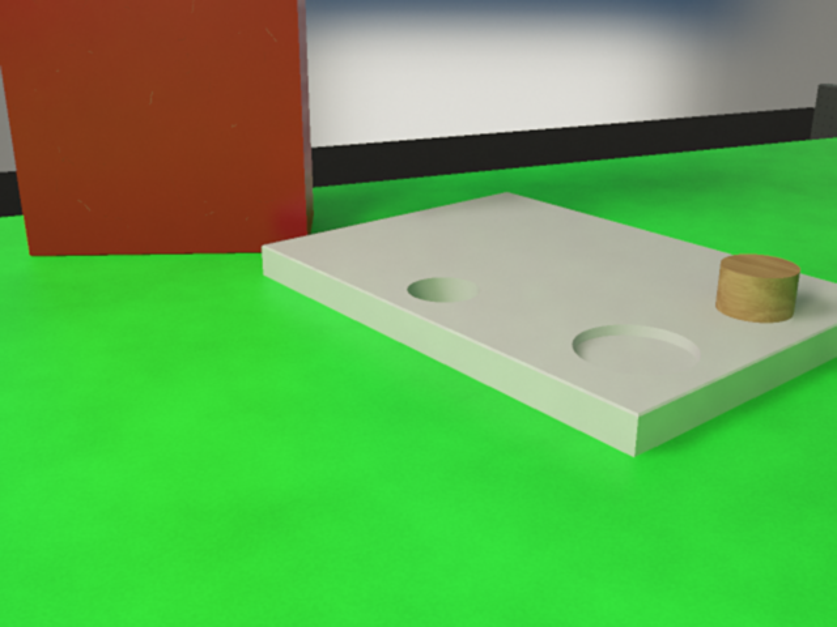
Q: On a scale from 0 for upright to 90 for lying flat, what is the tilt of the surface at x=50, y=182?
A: approximately 0°
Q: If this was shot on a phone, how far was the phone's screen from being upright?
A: approximately 22°
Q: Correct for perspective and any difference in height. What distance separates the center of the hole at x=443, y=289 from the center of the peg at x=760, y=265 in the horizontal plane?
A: approximately 3 in
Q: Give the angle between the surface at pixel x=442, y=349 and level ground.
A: approximately 90°
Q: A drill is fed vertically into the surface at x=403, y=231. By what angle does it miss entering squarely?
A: approximately 0°
